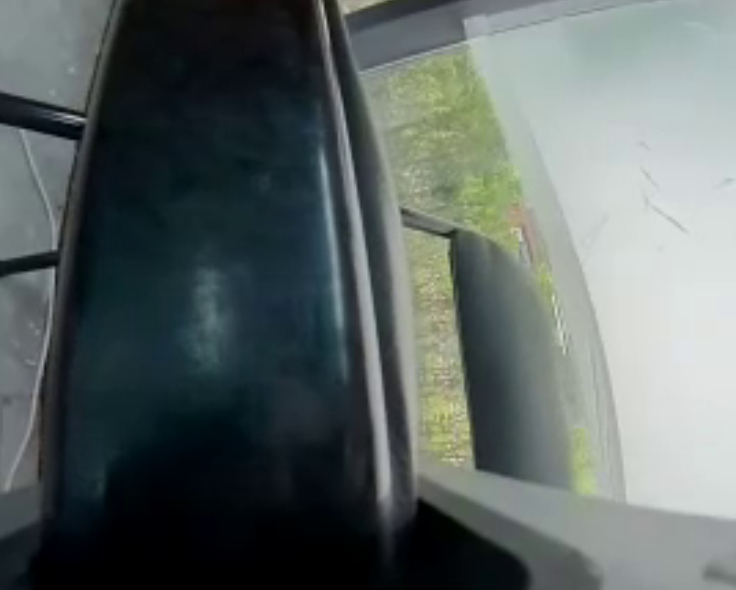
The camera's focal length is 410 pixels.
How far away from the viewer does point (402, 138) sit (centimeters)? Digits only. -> 88.2
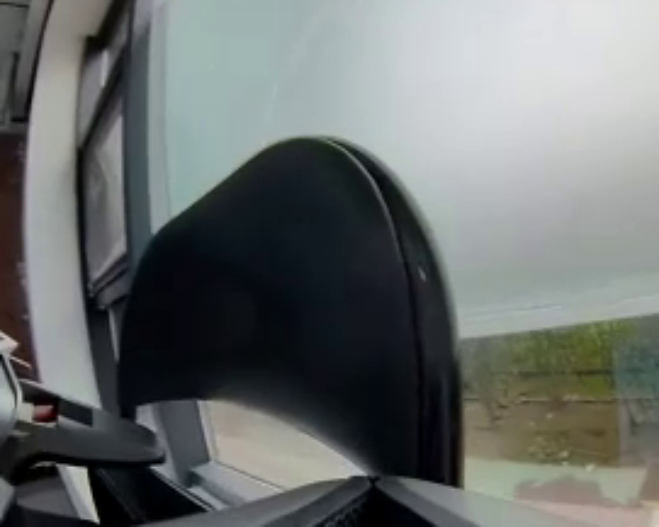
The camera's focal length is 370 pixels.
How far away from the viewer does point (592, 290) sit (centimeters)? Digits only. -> 32.8
